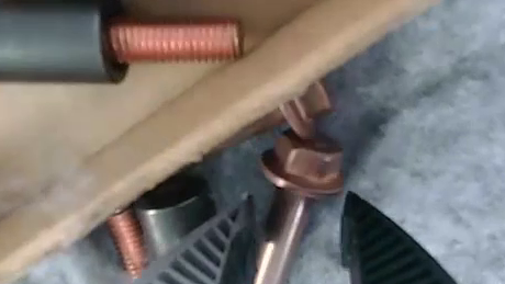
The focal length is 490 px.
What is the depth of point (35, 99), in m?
0.132
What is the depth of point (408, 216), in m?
0.141
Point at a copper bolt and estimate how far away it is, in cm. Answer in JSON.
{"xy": [273, 261], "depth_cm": 12.7}
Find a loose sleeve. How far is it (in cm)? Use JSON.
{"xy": [171, 208], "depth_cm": 12.3}
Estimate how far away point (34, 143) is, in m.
0.136
